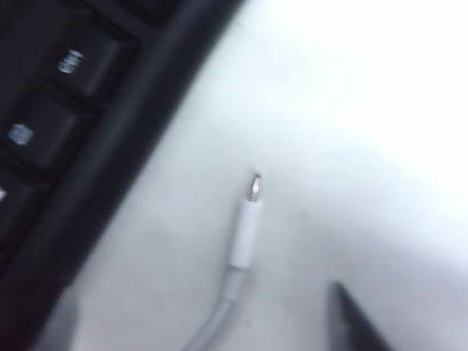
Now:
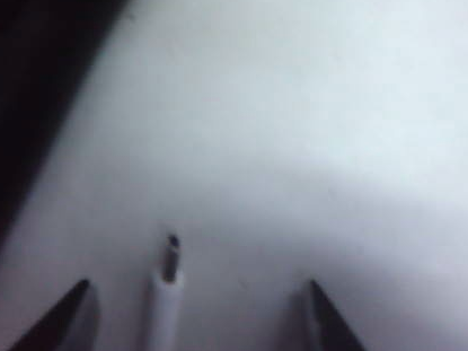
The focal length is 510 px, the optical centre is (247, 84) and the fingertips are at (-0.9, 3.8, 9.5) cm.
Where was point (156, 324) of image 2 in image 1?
[241, 229]
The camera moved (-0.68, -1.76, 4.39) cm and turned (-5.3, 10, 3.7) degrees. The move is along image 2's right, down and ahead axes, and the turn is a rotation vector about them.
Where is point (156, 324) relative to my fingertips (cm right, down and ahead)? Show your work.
In image 1: (241, 229)
Lens distortion: small
With the camera's turn undone = (241, 229) rotated by (5.3, -10, -3.7) degrees = (160, 184)
Parallax in y = 184 - 324 = -140 px
Pixels from centre = 184 - 84 = 100 px
Depth = (focal length * move down - pixels from centre * move ahead) / parallax = (510 * (-1.76) - 100 * 4.39) / (-140) = (-897.6 - 439) / (-140) = -1336.6 / (-140) = 9.5 cm
Right of the camera = (x - centre x) * depth / focal length = (156 - 247) * 9.5 / 510 = -1.7 cm
Down from the camera = (y - centre y) * depth / focal length = (324 - 84) * 9.5 / 510 = 4.5 cm
Offset = (right, down, depth) - fingertips = (-1.7, 4.5, 9.5) - (-0.9, 3.8, 9.5) = (-0.8, 0.7, 0.0) cm
If I closed now, would that point be between the fingertips? yes
